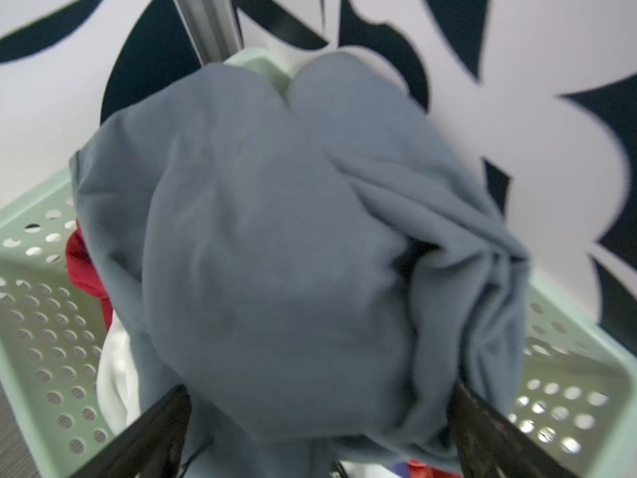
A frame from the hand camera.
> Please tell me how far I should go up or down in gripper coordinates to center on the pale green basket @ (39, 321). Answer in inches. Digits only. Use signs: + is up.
-1.3
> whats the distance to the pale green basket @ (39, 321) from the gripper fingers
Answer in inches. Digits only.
7.8
